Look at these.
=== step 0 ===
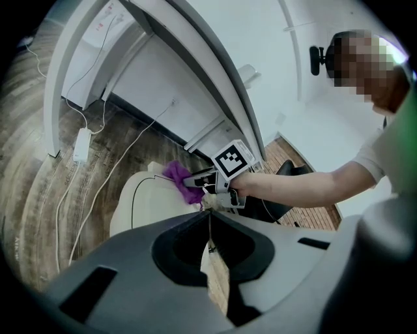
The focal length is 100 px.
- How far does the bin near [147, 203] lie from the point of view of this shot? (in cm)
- ~17.6 centimeters
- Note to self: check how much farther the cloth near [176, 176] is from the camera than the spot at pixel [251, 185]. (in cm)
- ~5.9 centimeters
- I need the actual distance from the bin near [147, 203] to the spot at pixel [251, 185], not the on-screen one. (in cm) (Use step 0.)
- ~23.1 centimeters
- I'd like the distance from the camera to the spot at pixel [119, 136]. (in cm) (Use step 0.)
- ~58.6 centimeters
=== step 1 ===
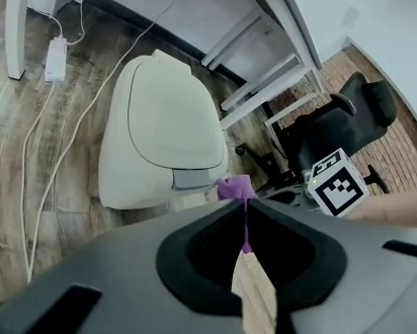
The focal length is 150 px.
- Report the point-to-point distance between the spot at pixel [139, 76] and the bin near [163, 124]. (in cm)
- ~9.9 centimeters
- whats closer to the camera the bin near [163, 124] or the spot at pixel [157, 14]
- the bin near [163, 124]
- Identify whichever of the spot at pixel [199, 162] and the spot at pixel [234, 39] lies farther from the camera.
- the spot at pixel [234, 39]
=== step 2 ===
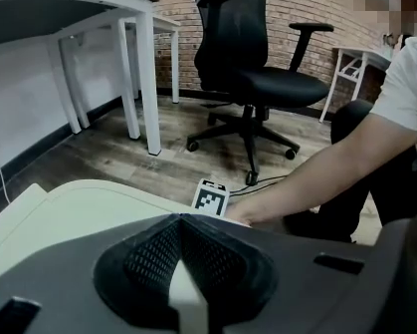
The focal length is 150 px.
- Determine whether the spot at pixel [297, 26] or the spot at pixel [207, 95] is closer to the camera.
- the spot at pixel [297, 26]
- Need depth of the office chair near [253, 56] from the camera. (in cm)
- ~73.5 centimeters
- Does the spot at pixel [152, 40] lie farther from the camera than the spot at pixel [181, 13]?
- no
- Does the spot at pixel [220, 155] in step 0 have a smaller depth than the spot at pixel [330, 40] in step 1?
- yes
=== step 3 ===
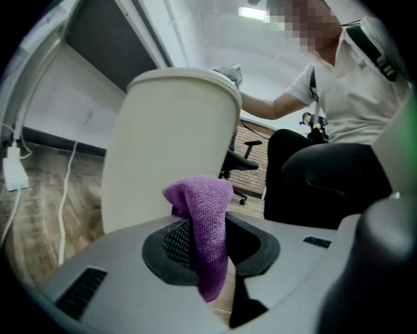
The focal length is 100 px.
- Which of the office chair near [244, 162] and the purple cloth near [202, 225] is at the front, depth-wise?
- the purple cloth
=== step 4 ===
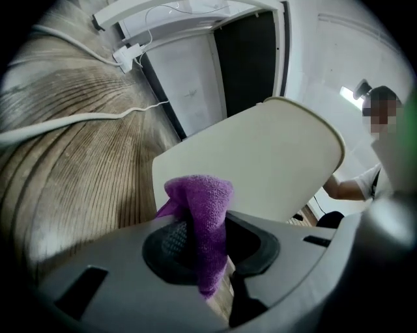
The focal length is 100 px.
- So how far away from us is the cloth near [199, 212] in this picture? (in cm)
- ~7.8 centimeters
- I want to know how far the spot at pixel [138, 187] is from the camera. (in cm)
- ~11.5 centimeters
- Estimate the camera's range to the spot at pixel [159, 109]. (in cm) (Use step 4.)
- ~63.8 centimeters
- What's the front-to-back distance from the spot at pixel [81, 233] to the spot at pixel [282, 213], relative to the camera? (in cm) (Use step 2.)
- ~22.0 centimeters
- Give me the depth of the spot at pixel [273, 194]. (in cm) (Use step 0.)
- ~19.3 centimeters
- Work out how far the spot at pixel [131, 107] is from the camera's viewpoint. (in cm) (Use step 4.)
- ~18.8 centimeters
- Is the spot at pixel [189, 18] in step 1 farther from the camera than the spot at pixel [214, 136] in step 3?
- yes
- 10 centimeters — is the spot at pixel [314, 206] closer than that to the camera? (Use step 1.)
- no
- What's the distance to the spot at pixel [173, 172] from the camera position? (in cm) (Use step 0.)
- ~27.2 centimeters
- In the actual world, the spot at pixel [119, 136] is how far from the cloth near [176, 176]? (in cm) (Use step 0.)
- ~70.7 centimeters
